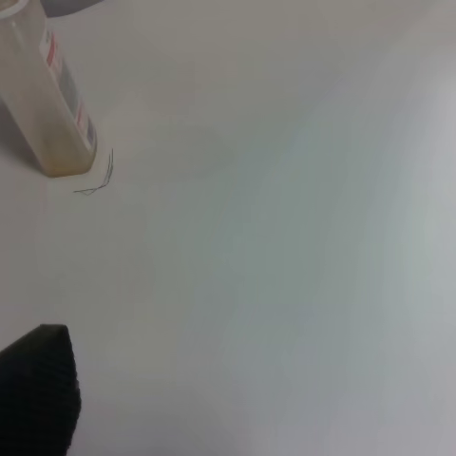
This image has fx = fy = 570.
### Do the fingers need to come up or go down in the wrist cam's view to aim at the bottle at (x=33, y=78)?
up

### Horizontally speaking, is the bottle at (x=33, y=78) right of the tool tip? (Y/N)
N

### Quick one: depth of the bottle at (x=33, y=78)?
39.8 cm

